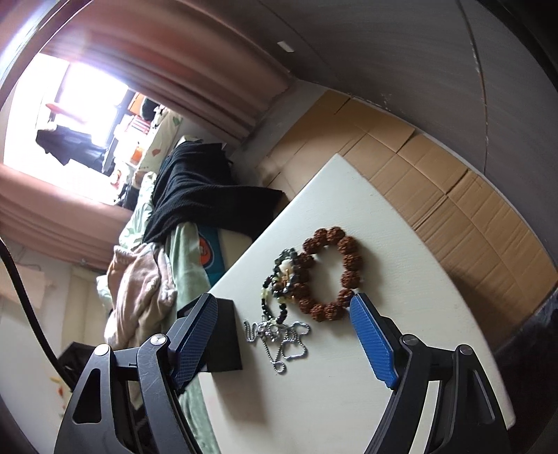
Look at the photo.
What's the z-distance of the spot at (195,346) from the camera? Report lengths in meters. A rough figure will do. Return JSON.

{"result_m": 0.08}

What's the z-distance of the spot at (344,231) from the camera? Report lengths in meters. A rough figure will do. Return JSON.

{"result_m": 0.22}

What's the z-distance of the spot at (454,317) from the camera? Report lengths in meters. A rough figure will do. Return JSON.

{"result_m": 0.12}

